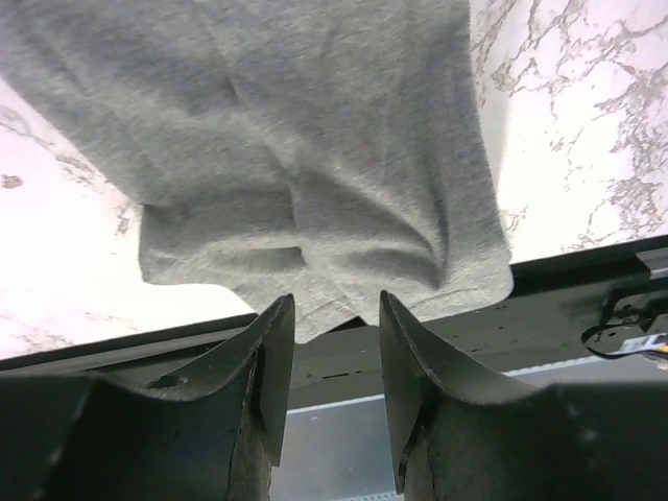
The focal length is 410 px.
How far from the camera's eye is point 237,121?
0.18 m

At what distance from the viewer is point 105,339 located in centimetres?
30.8

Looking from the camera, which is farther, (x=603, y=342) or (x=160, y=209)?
(x=603, y=342)

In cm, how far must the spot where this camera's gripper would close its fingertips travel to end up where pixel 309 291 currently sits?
13.6

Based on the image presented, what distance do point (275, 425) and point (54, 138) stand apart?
0.576 feet

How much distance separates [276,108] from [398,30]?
60 mm

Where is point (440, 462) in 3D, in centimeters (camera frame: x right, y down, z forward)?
(1.5, 3.2, 6.1)

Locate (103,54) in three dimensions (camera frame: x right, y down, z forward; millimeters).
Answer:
(-96, -80, 164)

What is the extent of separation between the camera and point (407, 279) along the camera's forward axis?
18.9 centimetres

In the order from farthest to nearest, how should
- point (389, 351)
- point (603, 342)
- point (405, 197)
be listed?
1. point (603, 342)
2. point (405, 197)
3. point (389, 351)

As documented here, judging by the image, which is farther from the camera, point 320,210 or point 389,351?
point 320,210

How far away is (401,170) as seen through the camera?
0.567ft

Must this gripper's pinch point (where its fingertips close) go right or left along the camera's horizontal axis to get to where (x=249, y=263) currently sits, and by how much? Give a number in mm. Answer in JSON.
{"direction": "left", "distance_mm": 47}

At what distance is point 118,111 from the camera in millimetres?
180

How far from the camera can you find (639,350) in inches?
15.24

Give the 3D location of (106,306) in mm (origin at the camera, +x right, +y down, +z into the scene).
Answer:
(-160, 37, 279)

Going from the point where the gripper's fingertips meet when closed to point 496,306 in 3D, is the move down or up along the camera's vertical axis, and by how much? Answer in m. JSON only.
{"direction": "down", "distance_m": 0.023}

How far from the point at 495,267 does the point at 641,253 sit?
0.13 meters

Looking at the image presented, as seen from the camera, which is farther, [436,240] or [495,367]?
[495,367]

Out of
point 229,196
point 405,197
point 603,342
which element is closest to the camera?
point 405,197

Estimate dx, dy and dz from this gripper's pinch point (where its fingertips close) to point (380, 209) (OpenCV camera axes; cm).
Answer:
(1.9, -3.8, 3.1)

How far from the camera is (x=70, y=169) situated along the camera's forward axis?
0.20 m

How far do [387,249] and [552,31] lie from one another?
0.12 m

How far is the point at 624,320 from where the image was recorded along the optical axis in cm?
33.1

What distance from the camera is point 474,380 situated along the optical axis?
0.07 meters

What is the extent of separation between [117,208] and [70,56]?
0.08 meters

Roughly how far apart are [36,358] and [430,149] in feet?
1.10
